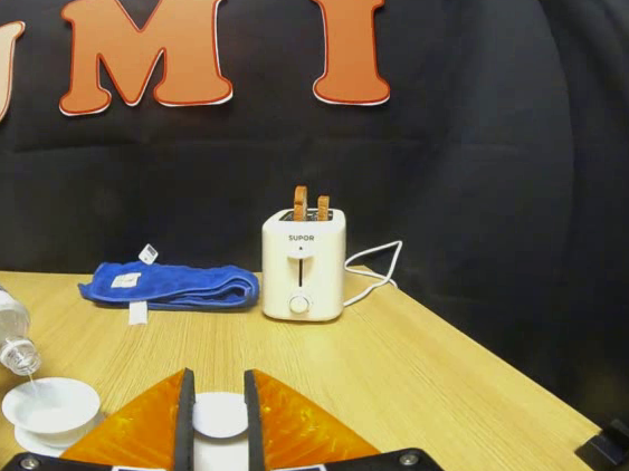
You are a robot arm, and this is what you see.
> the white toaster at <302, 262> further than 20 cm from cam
yep
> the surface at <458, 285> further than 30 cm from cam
yep
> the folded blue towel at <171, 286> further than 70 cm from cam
nope
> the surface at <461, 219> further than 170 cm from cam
nope
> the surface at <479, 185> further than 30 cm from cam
yep
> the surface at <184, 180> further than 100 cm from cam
nope
